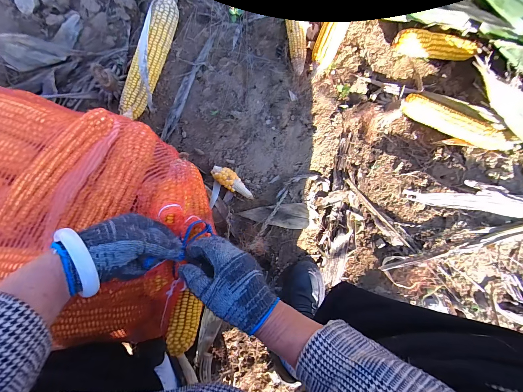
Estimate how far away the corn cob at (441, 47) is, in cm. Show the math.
Opposite edges: (392, 42), (481, 49)
True size ≈ 21.1 cm
Size in pixels = √((481 - 392)² + (49 - 42)²) = 89 px
Focal length ≈ 250 px
Depth = focal length × true size / size in pixels = 250 × 21.1 / 89 = 59.3 cm
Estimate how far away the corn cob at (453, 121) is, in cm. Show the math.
Opposite edges: (406, 96), (517, 144)
True size ≈ 27.8 cm
Size in pixels = √((517 - 406)² + (144 - 96)²) = 121 px
Depth = focal length × true size / size in pixels = 250 × 27.8 / 121 = 57.4 cm
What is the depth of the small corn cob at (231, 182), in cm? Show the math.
Opposite edges: (211, 170), (253, 196)
True size ≈ 10.7 cm
Size in pixels = √((253 - 211)² + (196 - 170)²) = 49 px
Depth = focal length × true size / size in pixels = 250 × 10.7 / 49 = 54.6 cm
